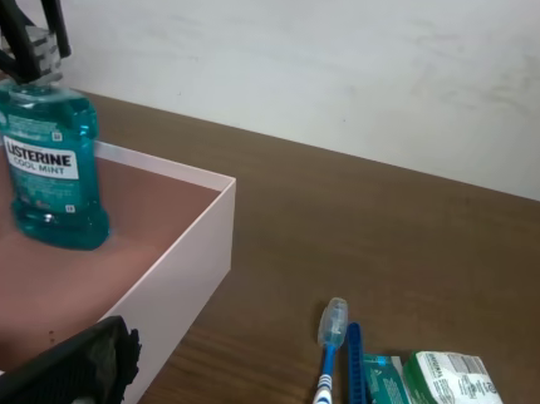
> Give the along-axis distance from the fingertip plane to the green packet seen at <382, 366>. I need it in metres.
About 0.141 metres
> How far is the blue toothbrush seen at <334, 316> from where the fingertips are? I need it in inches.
About 8.8 inches
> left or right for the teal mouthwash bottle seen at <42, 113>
Left
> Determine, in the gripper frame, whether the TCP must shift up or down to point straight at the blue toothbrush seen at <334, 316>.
Down
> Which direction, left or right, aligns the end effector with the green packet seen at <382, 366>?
Right
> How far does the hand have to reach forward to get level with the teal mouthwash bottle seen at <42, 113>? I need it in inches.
About 8.2 inches
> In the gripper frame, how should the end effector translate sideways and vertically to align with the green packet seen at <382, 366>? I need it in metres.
0.039 metres to the right, 0.166 metres down
